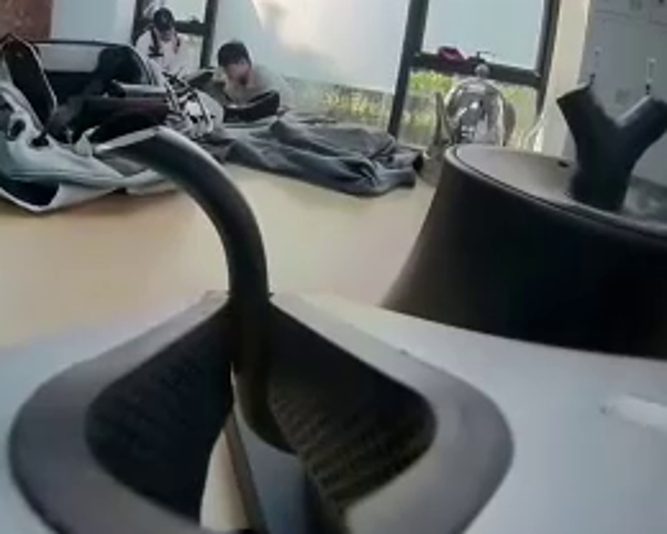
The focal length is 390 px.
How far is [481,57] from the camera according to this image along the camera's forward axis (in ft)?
7.485

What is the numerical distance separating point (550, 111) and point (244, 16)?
90.36 inches

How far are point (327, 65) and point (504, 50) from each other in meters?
1.235

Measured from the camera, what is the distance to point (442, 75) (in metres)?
2.401

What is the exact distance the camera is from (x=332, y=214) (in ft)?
1.701

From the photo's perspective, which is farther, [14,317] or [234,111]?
[234,111]

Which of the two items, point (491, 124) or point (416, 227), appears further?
point (491, 124)

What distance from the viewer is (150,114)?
0.413m

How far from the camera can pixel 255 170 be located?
609 millimetres

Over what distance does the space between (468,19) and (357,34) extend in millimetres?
768

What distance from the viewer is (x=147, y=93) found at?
43.1 centimetres

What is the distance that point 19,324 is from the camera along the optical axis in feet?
0.698

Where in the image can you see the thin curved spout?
(196, 191)

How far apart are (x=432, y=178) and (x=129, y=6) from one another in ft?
10.920

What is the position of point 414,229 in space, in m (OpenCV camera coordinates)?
(0.106, -0.046, 0.528)

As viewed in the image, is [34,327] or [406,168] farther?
[406,168]

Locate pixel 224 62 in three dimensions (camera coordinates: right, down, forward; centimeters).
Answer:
(-62.8, -118.9, 200.8)

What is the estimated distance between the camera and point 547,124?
2069 millimetres
